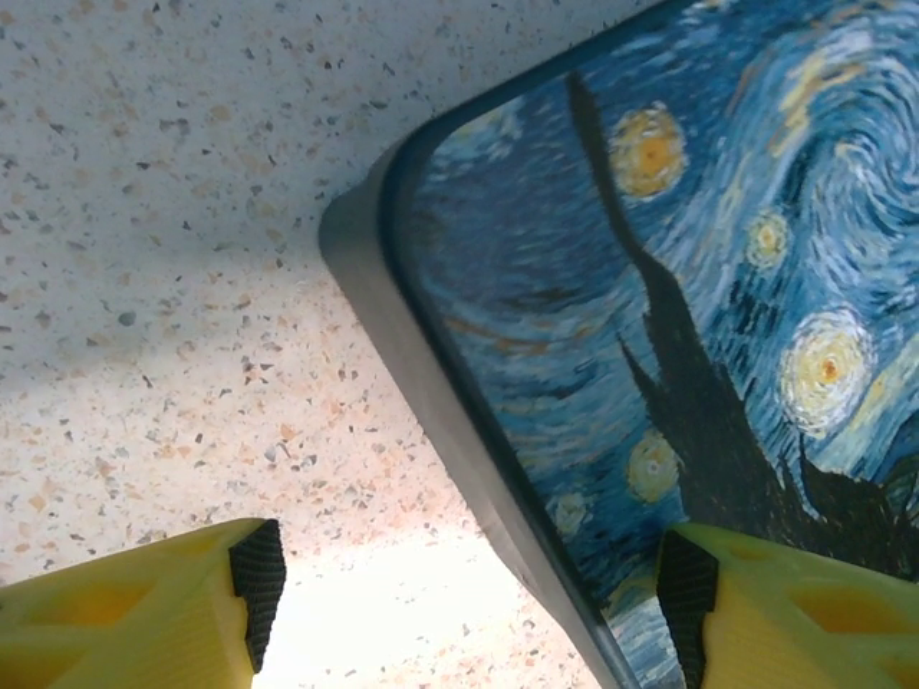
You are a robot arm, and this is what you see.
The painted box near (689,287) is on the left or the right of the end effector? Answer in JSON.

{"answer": "right"}

